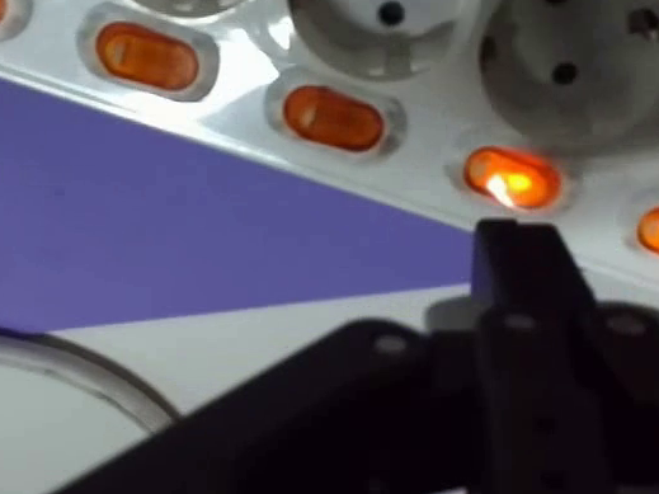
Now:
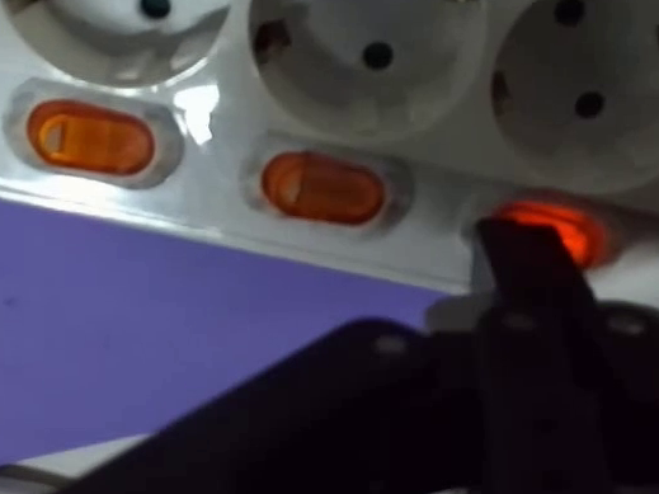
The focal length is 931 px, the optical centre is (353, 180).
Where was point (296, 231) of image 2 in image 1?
[307, 152]
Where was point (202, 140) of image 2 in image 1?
[238, 68]
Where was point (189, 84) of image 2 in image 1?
[233, 20]
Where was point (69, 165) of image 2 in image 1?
[127, 77]
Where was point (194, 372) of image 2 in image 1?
[210, 270]
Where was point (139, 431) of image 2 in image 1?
[157, 315]
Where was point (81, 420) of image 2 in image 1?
[109, 301]
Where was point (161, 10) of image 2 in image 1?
out of view
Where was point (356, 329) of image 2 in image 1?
on the gripper
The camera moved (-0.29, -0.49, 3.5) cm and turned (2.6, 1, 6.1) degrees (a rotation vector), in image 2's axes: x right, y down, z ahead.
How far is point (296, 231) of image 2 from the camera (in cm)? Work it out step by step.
In image 1: (307, 152)
Lens distortion: small
Without the rotation = (307, 152) rotated by (-2.6, -1, -6.1) degrees = (290, 200)
Disparity in y = 200 - 231 = -31 px
Pixels from centre = 200 - 180 = 20 px
Depth = (focal length * move down - pixels from centre * move ahead) / disparity = (931 * (-0.49) - 20 * 3.5) / (-31) = (-456.19 - 70) / (-31) = -526.19 / (-31) = 17.0 cm
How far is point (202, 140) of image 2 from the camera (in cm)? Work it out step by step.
In image 1: (238, 68)
Lens distortion: small
Without the rotation = (238, 68) rotated by (-2.6, -1, -6.1) degrees = (213, 124)
Disparity in y = 124 - 140 = -16 px
Pixels from centre = 124 - 180 = -56 px
Depth = (focal length * move down - pixels from centre * move ahead) / disparity = (931 * (-0.49) - (-56) * 3.5) / (-16) = (-456.19 - (-196)) / (-16) = -260.19 / (-16) = 16.3 cm
